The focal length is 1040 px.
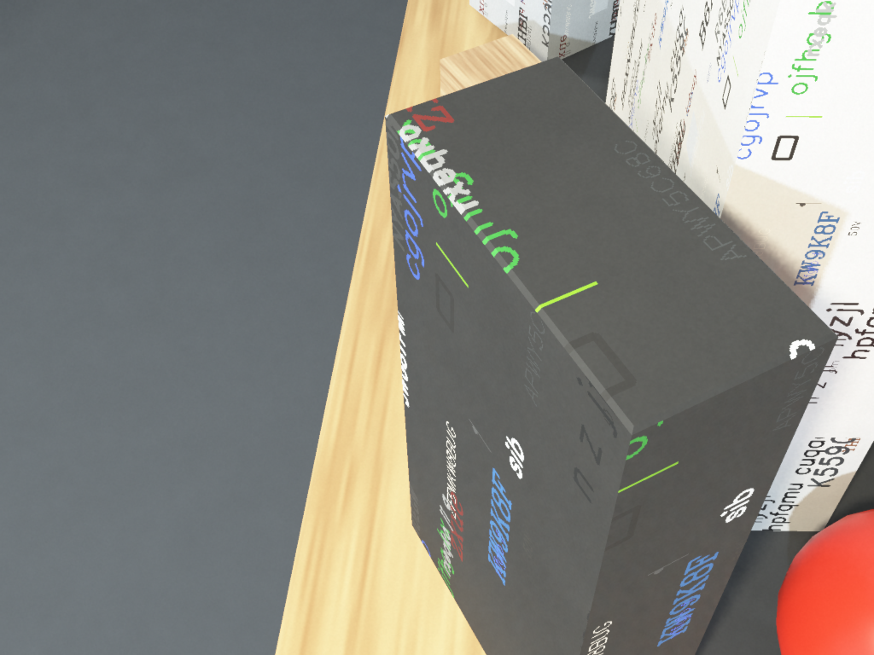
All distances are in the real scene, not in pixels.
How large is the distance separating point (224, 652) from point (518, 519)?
3.576 feet

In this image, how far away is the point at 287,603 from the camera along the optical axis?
0.301m

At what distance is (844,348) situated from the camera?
0.799 feet

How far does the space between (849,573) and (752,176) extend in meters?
0.106

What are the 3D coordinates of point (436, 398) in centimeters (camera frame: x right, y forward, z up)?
(0.0, 23.5, -1.6)

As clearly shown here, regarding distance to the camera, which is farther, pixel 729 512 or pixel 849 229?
pixel 849 229

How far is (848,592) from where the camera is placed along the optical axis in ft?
0.807

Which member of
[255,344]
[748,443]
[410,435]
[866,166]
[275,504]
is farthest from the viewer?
[255,344]

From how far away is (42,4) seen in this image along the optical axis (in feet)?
6.769

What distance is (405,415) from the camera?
26.9cm

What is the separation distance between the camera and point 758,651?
289 millimetres

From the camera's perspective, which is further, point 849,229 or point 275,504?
point 275,504

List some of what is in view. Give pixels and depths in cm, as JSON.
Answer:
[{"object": "box", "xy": [581, 370], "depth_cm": 15.6}]

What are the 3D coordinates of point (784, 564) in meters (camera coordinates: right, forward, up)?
(0.102, 0.305, -0.069)

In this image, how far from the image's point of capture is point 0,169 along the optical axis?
5.758 ft

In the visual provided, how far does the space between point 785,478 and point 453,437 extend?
4.28 inches

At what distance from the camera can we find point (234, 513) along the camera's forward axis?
4.365 ft
